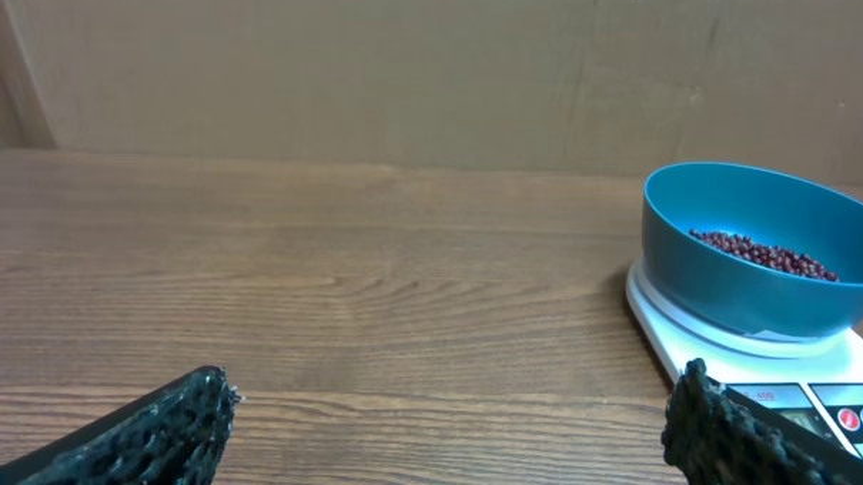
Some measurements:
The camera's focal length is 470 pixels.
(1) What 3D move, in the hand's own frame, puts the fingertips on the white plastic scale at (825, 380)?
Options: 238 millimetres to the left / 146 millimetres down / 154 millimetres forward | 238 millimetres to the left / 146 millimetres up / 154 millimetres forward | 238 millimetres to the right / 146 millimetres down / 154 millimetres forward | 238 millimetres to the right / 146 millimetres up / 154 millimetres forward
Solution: 238 millimetres to the right / 146 millimetres down / 154 millimetres forward
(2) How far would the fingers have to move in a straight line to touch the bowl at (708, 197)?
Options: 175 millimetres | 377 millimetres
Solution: 377 millimetres
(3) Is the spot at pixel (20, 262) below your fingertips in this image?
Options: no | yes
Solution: no
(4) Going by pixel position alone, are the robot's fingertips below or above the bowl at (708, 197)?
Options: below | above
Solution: below
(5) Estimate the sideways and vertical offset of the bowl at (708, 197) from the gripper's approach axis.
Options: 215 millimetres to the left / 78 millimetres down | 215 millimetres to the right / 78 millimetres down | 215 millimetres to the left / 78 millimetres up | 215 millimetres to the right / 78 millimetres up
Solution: 215 millimetres to the right / 78 millimetres down
